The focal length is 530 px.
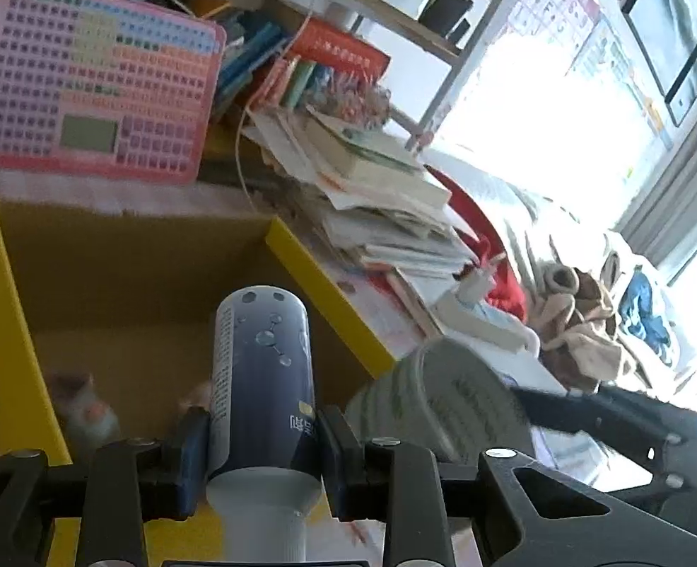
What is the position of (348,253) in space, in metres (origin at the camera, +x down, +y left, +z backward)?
(-0.040, -0.001, -0.719)

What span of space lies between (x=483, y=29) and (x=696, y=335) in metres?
3.361

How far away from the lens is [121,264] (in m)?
0.361

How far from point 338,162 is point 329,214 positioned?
0.079 meters

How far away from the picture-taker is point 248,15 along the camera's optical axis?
721 millimetres

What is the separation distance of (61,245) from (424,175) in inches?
24.14

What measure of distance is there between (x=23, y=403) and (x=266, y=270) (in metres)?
0.258

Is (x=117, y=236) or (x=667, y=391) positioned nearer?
(x=117, y=236)

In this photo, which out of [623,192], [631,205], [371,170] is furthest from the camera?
[631,205]

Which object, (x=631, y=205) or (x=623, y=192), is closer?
(x=623, y=192)

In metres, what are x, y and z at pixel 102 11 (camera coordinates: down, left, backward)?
(-0.316, 0.270, -0.500)

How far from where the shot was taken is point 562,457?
62.3 cm

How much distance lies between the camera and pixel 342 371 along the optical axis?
39.3 cm

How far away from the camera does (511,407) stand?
246 mm

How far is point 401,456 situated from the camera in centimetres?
9.5

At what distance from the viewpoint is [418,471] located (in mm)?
89

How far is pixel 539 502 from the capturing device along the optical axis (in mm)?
85

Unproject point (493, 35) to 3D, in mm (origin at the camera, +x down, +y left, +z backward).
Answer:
(-433, -267, -839)

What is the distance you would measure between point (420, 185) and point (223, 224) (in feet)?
1.471

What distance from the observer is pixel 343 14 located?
1001 millimetres

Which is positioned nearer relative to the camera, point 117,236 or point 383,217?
point 117,236

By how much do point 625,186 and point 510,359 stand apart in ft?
8.854

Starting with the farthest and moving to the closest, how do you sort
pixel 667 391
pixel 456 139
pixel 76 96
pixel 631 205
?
pixel 631 205 → pixel 667 391 → pixel 456 139 → pixel 76 96
